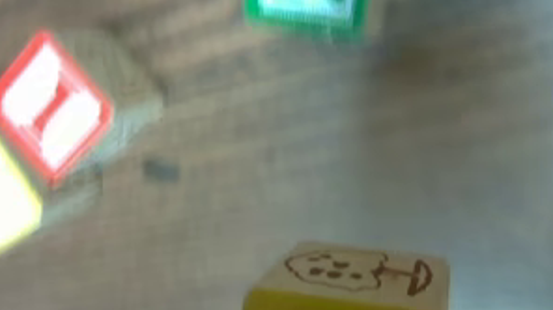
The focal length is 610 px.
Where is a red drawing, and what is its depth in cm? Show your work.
Location: (49, 109)
Endpoints: (10, 66), (89, 151)
Apparent size = sqrt((89 - 10)^2 + (151 - 66)^2) = 116 px
Real size: about 3.1 cm
Distance = focal length * real size / apparent size = 610 * 3.1 / 116 = 16.3 cm
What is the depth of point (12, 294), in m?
0.220
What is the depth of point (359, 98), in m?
0.175
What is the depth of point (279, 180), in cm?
18.7
